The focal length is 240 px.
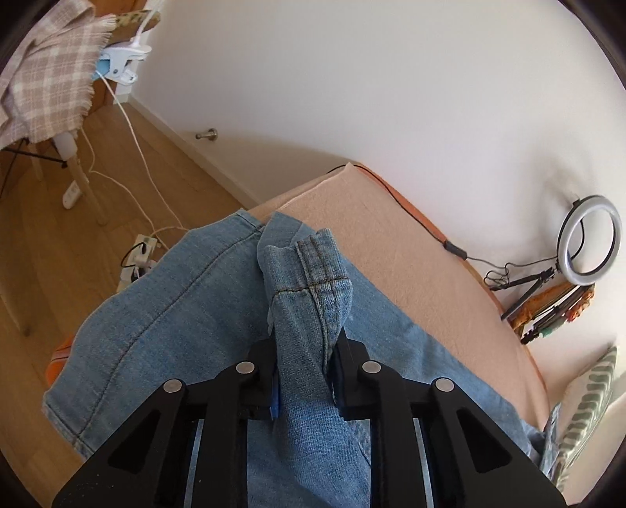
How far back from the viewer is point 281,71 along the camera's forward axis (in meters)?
0.508

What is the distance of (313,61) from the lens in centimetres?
46.0

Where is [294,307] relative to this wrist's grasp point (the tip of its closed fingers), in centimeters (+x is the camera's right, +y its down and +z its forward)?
(-0.5, -1.4, -3.0)

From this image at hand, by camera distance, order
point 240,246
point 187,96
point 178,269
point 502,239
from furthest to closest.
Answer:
point 187,96 → point 502,239 → point 240,246 → point 178,269

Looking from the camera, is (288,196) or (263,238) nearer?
(263,238)

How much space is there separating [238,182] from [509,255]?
85.6 cm

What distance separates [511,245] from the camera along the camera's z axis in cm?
44.7

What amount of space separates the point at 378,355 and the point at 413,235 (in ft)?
0.993

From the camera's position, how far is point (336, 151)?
566mm

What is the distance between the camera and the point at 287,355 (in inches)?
3.51

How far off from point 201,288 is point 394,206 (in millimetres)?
414

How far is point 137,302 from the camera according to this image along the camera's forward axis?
107 mm

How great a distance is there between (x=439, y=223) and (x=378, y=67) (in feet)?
1.338

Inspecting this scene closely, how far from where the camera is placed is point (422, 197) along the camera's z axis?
522mm

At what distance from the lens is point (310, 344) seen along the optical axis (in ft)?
0.304

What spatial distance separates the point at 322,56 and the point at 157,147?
0.733 meters

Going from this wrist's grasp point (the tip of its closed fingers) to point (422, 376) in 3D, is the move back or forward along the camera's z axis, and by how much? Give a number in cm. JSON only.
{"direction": "forward", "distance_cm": 4.7}

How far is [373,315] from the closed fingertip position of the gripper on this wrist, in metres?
0.089

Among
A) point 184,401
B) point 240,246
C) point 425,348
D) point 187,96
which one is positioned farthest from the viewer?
point 187,96

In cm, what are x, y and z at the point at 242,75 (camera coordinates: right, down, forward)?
(-19.8, -56.0, 55.6)

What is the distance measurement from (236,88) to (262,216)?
0.643 m

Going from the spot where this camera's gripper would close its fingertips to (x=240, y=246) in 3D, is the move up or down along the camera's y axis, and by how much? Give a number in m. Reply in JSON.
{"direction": "up", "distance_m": 0.044}

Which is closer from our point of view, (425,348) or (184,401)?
(184,401)

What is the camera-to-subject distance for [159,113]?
781mm

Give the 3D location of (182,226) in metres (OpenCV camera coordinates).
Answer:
(-0.372, -0.099, 0.642)

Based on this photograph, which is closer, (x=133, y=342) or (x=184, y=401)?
(x=184, y=401)

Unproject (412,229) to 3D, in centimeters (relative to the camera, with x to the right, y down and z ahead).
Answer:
(20.0, -5.6, 42.5)
